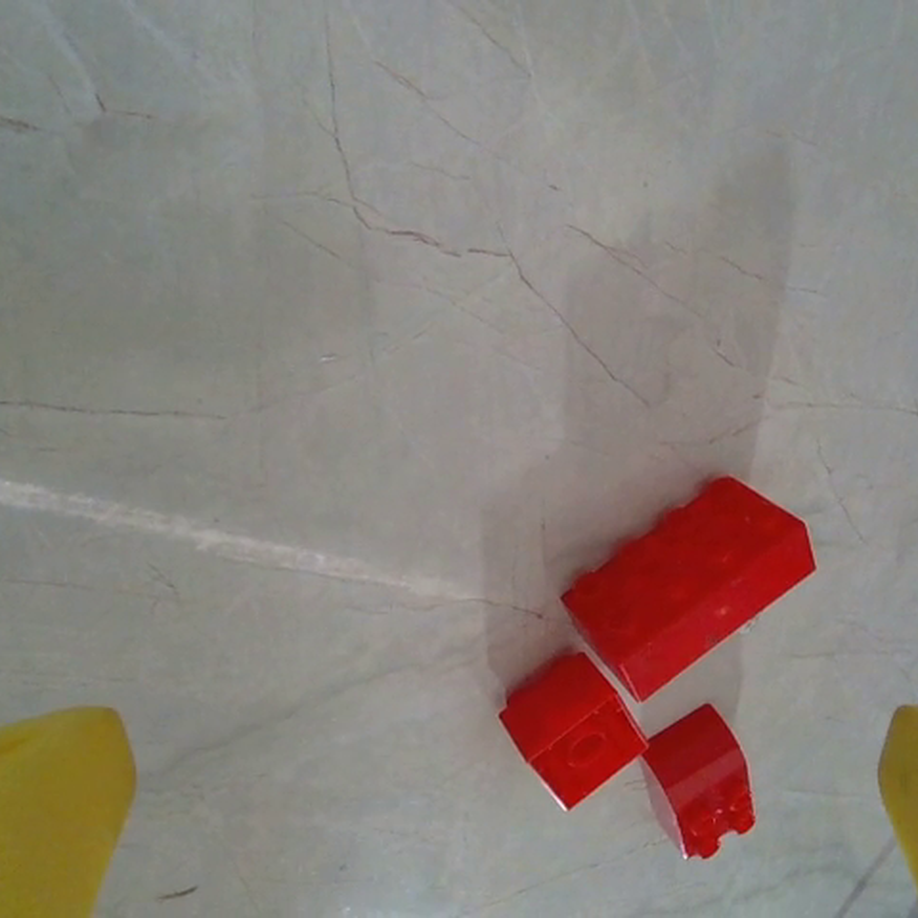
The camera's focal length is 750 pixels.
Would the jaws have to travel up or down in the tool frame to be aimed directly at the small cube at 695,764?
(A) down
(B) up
(A) down
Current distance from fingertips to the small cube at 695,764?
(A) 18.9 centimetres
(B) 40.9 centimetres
(A) 18.9 centimetres
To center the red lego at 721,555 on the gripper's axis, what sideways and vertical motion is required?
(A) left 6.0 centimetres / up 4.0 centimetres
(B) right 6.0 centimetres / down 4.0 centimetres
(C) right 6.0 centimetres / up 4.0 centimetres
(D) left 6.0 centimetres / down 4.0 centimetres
(B) right 6.0 centimetres / down 4.0 centimetres
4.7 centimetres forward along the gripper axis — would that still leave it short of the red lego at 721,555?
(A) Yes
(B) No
(A) Yes
